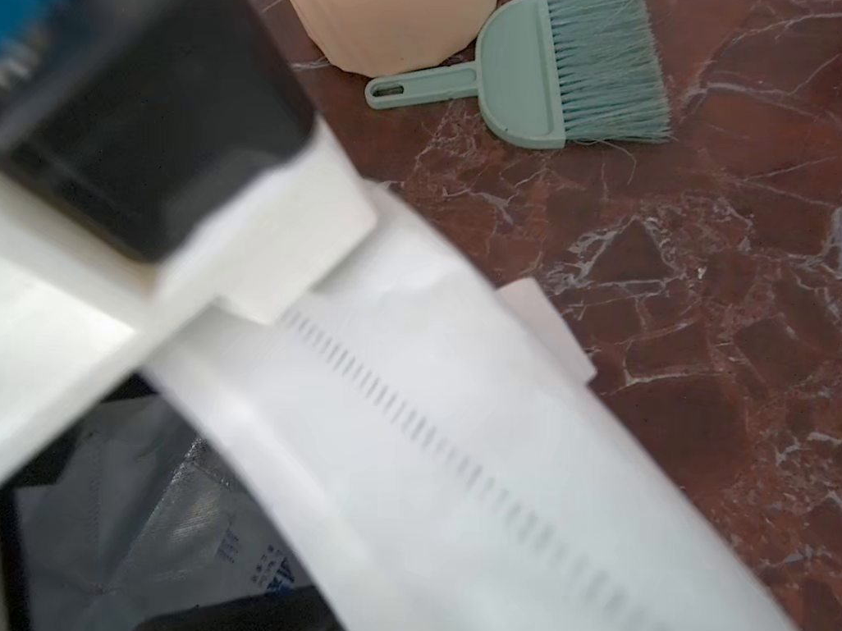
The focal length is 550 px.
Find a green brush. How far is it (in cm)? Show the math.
Position in the image: (560, 78)
Edge pixels: (407, 105), (655, 52)
Size in the image = sqrt((655 - 407)**2 + (105 - 52)**2) = 254 px
Real size ~ 16.4 cm
Distance from the camera = focal length * real size / size in the image = 550 * 16.4 / 254 = 35.5 cm
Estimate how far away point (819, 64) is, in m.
0.349
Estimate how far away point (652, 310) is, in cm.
32.1
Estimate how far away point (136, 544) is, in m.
0.331
